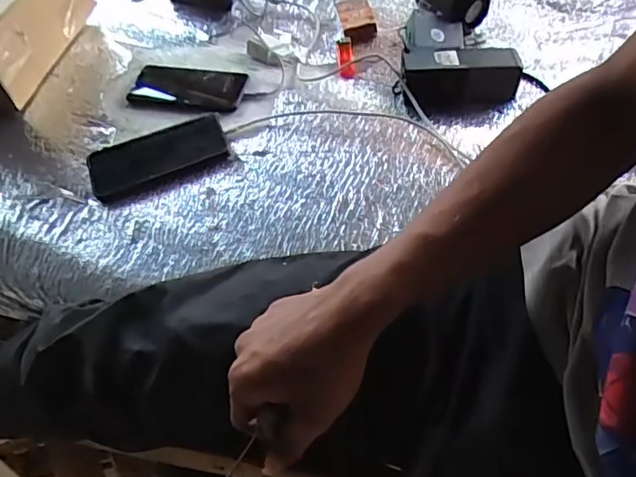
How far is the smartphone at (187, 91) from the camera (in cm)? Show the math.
Opposite edges: (135, 84), (243, 93)
Actual span across the line of sight ≈ 15.0 cm
Span in pixels = √((243 - 135)² + (93 - 84)²) = 108 px
Focal length ≈ 550 px
Depth = focal length · actual span / span in pixels = 550 · 15.0 / 108 = 76.4 cm
